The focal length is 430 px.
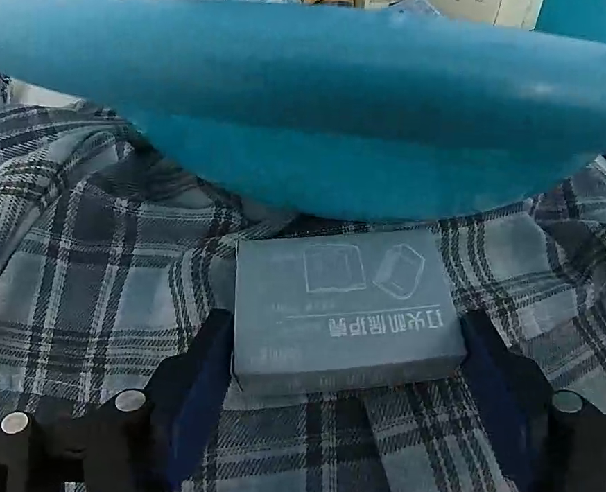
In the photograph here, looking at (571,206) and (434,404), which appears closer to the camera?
(434,404)

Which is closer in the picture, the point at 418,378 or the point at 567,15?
the point at 418,378

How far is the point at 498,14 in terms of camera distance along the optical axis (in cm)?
17.8

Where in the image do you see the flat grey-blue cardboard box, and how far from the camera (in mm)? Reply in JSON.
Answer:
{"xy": [345, 312], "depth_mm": 117}

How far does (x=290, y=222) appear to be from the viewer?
0.490ft

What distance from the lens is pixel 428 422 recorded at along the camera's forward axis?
0.374ft

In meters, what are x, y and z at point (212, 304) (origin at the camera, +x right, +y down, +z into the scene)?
(-0.029, 0.019, 0.133)

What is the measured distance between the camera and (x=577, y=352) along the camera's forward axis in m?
0.125

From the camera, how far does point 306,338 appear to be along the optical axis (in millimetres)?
113

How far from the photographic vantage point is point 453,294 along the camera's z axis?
139 mm

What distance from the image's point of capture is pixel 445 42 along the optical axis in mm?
47

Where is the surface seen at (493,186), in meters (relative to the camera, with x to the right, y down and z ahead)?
(0.053, -0.016, 0.110)

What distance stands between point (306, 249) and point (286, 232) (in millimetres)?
22

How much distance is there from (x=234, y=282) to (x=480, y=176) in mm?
81

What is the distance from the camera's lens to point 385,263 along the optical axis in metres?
0.125

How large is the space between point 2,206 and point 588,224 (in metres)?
0.219

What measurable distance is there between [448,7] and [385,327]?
7.30 inches

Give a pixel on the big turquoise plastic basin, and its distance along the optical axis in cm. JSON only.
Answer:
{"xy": [349, 127], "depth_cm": 5.3}

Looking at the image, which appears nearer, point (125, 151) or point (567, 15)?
point (125, 151)

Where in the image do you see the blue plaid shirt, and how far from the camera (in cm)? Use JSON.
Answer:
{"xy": [37, 292], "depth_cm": 13.5}
